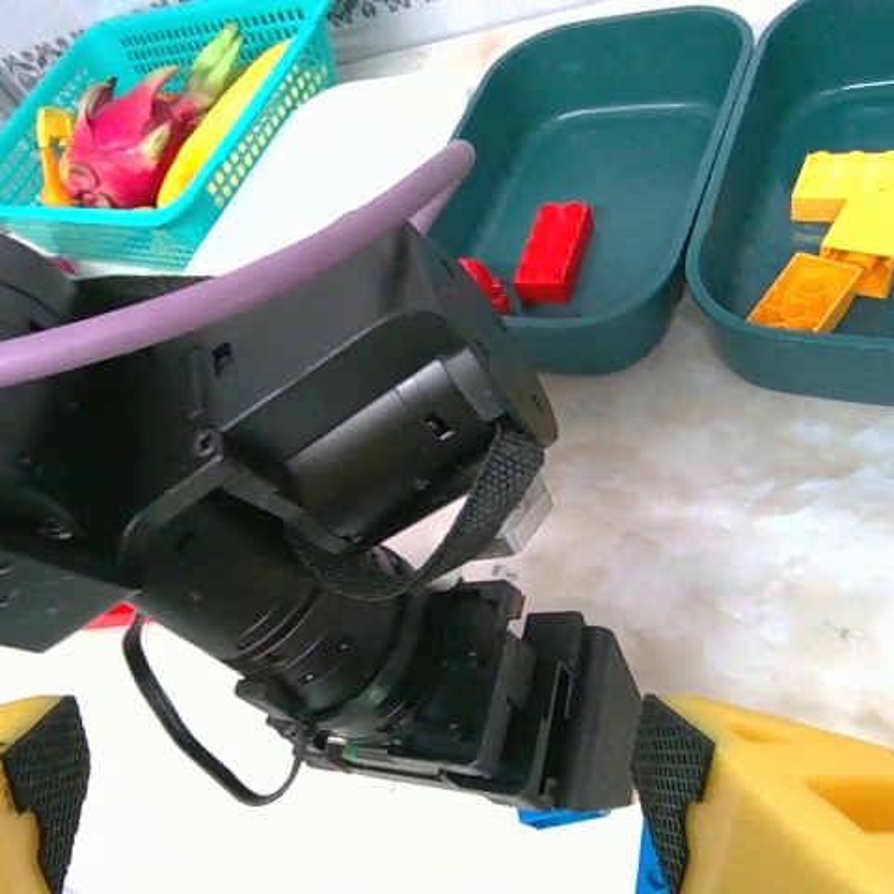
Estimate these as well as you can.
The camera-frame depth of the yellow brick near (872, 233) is 35.0 cm.
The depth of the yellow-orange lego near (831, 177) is 38.5 cm.
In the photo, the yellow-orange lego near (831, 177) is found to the right of the gripper.
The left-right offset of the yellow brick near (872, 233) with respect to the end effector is 25.0 cm right.
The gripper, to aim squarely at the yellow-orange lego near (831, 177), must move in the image up.
